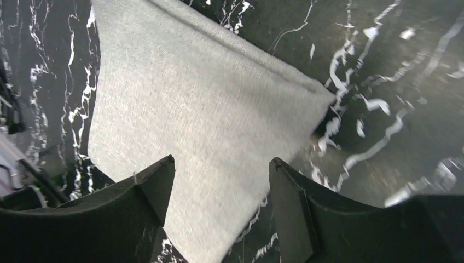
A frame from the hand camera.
How far into the scene is the soft light-grey woven cloth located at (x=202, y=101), counting from the camera, in mm?
Answer: approximately 238 millimeters
Is the soft light-grey woven cloth positioned to the left or right of the gripper in this frame?
Answer: left
